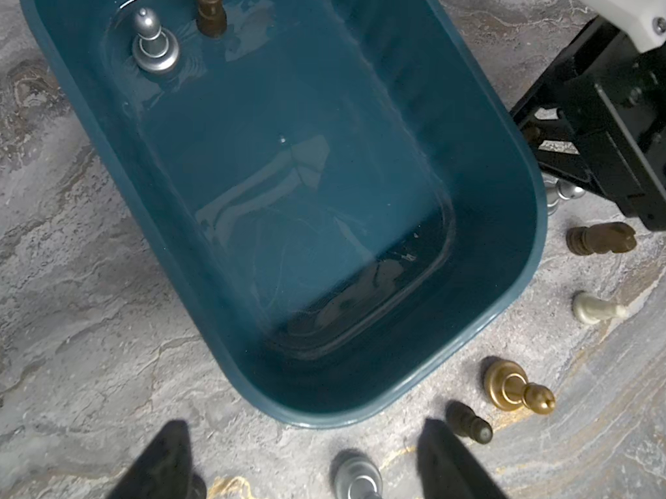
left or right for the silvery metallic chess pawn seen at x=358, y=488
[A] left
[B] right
[B]
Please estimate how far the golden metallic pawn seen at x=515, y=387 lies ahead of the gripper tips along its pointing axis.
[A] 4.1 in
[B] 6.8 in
[A]
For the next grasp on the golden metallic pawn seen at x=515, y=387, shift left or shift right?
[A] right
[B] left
[A]
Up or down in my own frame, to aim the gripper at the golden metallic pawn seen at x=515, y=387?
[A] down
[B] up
[A]
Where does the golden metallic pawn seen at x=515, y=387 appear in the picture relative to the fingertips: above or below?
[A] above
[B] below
[A]
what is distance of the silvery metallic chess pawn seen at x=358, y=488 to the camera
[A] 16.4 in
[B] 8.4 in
[B]
